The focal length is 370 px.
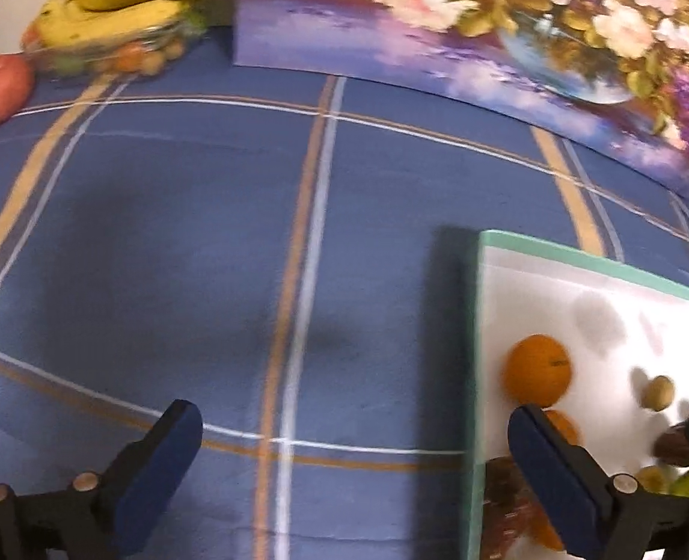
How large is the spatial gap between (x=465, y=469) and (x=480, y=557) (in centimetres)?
4.6

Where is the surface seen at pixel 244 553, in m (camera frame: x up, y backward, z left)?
(-0.122, -0.128, 0.045)

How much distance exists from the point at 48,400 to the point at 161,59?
291 mm

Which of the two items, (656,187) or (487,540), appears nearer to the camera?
(487,540)

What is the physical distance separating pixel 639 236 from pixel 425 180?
22.7 cm

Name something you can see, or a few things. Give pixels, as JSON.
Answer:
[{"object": "bananas", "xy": [135, 0]}]

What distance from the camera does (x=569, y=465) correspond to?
67 millimetres

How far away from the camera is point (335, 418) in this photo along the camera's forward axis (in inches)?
6.49

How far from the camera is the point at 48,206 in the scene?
0.627 feet

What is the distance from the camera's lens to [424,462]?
0.525 ft

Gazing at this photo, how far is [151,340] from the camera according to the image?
0.17 metres

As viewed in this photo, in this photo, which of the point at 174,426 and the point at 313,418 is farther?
the point at 313,418

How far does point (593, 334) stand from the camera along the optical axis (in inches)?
8.04

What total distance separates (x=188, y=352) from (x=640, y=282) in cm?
30.4

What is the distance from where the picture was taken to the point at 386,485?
153 millimetres

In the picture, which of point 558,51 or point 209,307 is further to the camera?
point 558,51

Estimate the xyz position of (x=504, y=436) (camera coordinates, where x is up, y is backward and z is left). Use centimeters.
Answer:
(-8.1, -16.7, -8.3)

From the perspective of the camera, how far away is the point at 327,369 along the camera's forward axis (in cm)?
17.5
